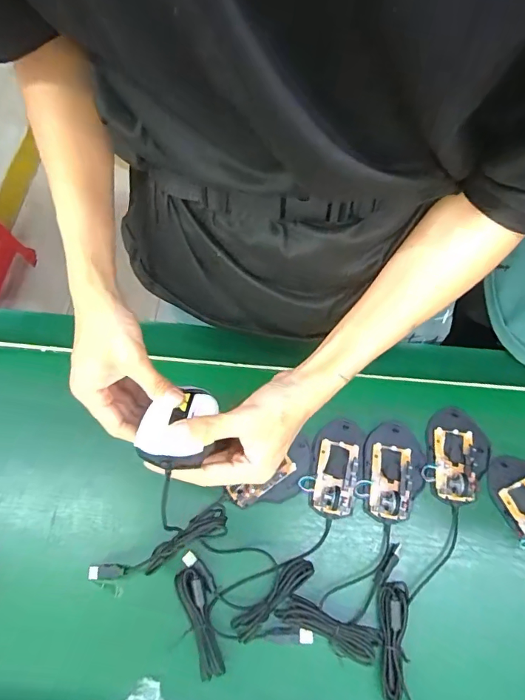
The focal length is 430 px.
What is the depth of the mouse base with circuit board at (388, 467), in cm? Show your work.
Endpoints: (397, 423), (386, 523)
True span ~ 11.6 cm
Span in the image = sqrt((397 - 386)**2 + (523 - 423)**2) = 101 px
Depth = focal length * true span / span in the image = 430 * 11.6 / 101 = 49.4 cm
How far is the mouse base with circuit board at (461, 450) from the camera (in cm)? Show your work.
Endpoints: (457, 408), (457, 505)
True span ~ 11.3 cm
Span in the image = 505 - 408 = 97 px
Depth = focal length * true span / span in the image = 430 * 11.3 / 97 = 50.1 cm
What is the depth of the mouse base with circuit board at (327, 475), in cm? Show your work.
Endpoints: (343, 419), (325, 517)
True span ~ 11.6 cm
Span in the image = sqrt((343 - 325)**2 + (517 - 419)**2) = 100 px
Depth = focal length * true span / span in the image = 430 * 11.6 / 100 = 49.9 cm
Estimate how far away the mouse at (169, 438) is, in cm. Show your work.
Endpoints: (134, 444), (215, 444)
True span ~ 6.6 cm
Span in the image = 215 - 134 = 81 px
Depth = focal length * true span / span in the image = 430 * 6.6 / 81 = 35.0 cm
